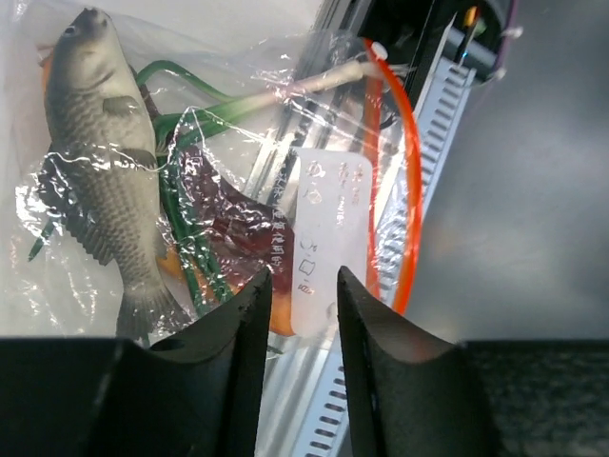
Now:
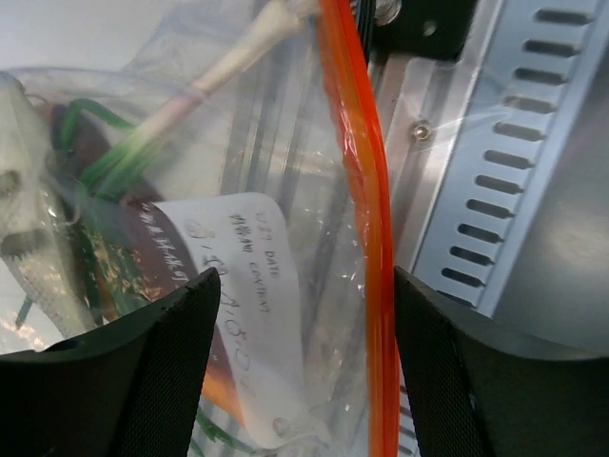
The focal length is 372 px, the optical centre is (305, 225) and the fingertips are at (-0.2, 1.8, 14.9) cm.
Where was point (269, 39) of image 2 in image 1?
[351, 78]
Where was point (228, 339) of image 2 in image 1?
[299, 252]
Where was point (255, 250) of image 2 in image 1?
[346, 187]
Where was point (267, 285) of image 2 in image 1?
[347, 209]
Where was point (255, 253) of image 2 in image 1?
[346, 188]
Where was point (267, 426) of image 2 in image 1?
[319, 314]
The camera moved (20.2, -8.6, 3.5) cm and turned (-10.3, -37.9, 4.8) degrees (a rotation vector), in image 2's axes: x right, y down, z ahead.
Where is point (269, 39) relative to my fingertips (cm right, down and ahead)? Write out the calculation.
In image 1: (351, 78)
Lens distortion: small
With the camera's turn undone = (351, 78) rotated by (10.3, 37.9, -4.8) degrees = (679, -112)
Parallax in x = 679 - 269 = 410 px
Pixels from centre = 679 - 305 = 374 px
Depth = (focal length * move right - pixels from centre * move ahead) / parallax = (372 * 20.2 - 374 * 3.5) / 410 = (7514.4 - 1309) / 410 = 6205.4 / 410 = 15.1 cm
Right of the camera = (x - centre x) * depth / focal length = (269 - 305) * 15.1 / 372 = -1.5 cm
Down from the camera = (y - centre y) * depth / focal length = (39 - 225) * 15.1 / 372 = -7.5 cm
Offset = (right, down, depth) - fingertips = (-1.5, -7.5, 15.1) - (-0.2, 1.8, 14.9) = (-1.3, -9.3, 0.2) cm
Between the fingers? no
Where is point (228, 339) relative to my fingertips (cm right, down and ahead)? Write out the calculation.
In image 1: (299, 252)
Lens distortion: small
With the camera's turn undone = (299, 252) rotated by (10.3, 37.9, -4.8) degrees = (586, 168)
Parallax in x = 586 - 228 = 358 px
Pixels from centre = 586 - 305 = 281 px
Depth = (focal length * move right - pixels from centre * move ahead) / parallax = (372 * 20.2 - 281 * 3.5) / 358 = (7514.4 - 983.5) / 358 = 6530.9 / 358 = 18.2 cm
Right of the camera = (x - centre x) * depth / focal length = (228 - 305) * 18.2 / 372 = -3.8 cm
Down from the camera = (y - centre y) * depth / focal length = (339 - 225) * 18.2 / 372 = 5.6 cm
Offset = (right, down, depth) - fingertips = (-3.8, 5.6, 18.2) - (-0.2, 1.8, 14.9) = (-3.6, 3.8, 3.3) cm
Between the fingers? no
